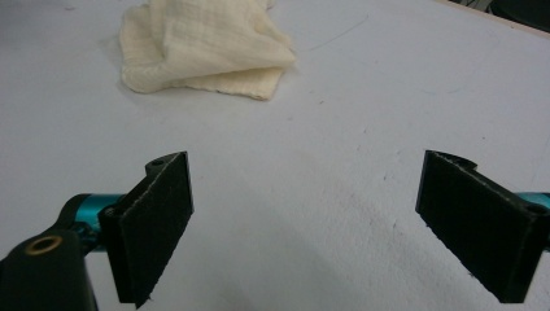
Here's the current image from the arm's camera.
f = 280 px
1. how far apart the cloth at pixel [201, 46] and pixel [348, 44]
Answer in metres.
Around 0.158 metres, point to point.
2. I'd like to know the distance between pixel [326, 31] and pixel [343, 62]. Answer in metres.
About 0.062 metres.
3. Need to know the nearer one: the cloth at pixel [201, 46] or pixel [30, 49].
I'd say the cloth at pixel [201, 46].
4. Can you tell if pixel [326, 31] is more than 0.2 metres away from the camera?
Yep.
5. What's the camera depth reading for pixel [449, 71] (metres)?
The camera is 0.266 metres from pixel [449, 71].
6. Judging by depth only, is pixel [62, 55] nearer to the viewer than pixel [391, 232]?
Nope.
